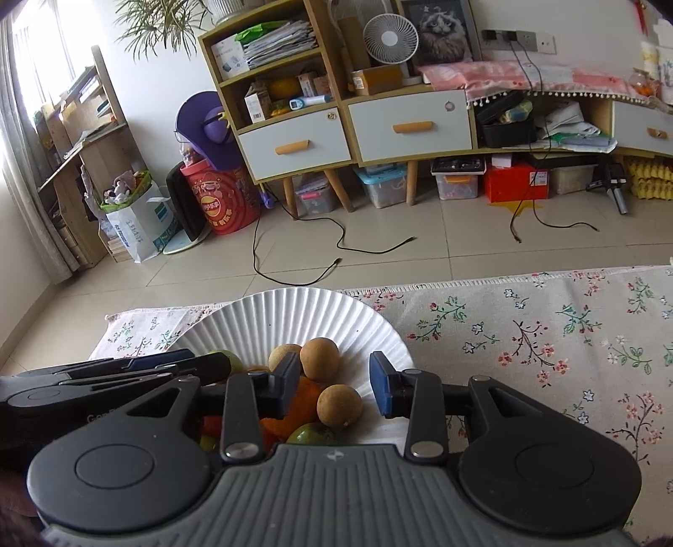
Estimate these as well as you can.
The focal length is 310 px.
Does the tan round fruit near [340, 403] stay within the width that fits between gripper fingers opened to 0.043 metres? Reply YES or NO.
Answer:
YES.
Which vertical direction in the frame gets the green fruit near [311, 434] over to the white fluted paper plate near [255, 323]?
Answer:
up
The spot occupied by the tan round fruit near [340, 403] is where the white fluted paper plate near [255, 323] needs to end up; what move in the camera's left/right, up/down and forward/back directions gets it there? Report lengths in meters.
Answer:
0.064 to the right, 0.032 down, 0.085 back
